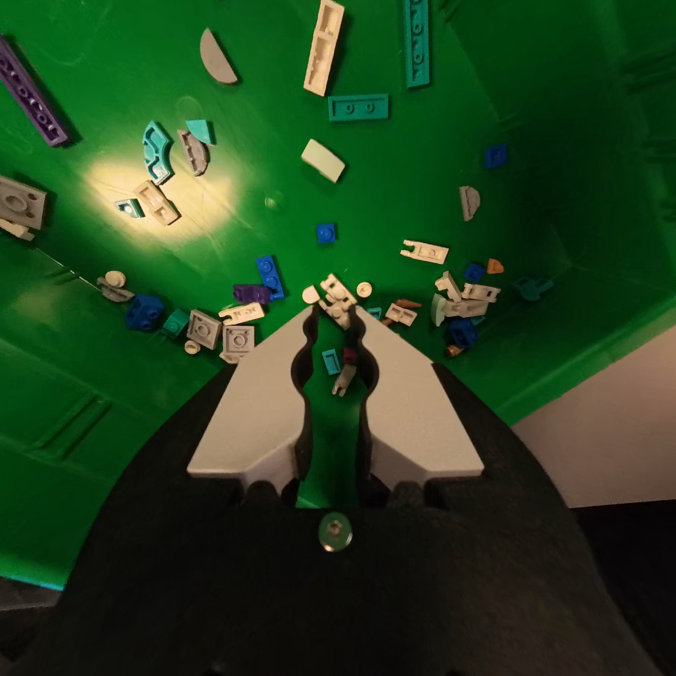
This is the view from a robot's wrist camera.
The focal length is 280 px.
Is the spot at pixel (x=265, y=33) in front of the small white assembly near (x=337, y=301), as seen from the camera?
Yep
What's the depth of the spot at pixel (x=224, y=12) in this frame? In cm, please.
Looks like 9.8 cm.
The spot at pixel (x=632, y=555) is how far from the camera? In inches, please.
11.7 in or so.
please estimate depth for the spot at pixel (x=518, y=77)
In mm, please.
Maybe 100 mm.
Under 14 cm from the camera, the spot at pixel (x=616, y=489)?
Nope
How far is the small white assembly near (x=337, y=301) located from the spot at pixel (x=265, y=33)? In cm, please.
About 10.6 cm.
